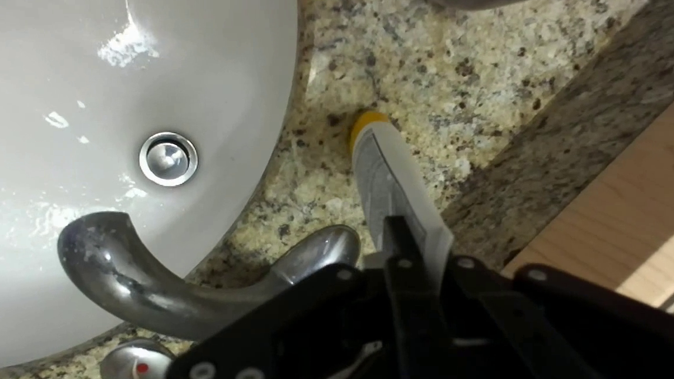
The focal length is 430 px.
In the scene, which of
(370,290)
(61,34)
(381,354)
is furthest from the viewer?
(61,34)

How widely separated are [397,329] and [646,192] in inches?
7.21

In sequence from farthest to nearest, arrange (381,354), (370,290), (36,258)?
(36,258), (370,290), (381,354)

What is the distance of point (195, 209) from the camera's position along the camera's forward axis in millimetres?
275

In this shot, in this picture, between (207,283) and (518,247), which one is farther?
(207,283)

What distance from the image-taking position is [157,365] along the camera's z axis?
0.172m

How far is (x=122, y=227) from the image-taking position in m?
0.211

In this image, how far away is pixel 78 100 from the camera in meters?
0.242

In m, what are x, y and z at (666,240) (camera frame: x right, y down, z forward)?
(0.145, 0.023, 0.190)

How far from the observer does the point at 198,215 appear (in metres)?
0.277

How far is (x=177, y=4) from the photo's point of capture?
0.779ft

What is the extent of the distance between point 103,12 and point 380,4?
0.152 meters

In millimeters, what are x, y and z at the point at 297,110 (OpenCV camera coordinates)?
(-24, -49, 265)

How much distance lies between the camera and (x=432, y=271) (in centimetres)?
13.3

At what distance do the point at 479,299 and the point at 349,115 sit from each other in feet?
0.606

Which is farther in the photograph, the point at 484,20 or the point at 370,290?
the point at 484,20

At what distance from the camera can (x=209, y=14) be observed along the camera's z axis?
0.243 m

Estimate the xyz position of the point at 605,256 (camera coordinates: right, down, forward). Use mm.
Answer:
(126, 32, 202)

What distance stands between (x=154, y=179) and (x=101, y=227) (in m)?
0.065

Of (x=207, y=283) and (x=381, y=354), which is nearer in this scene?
(x=381, y=354)

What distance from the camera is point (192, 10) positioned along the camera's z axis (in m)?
0.240

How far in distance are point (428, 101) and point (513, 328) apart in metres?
0.209

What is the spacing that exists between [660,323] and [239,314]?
0.627ft
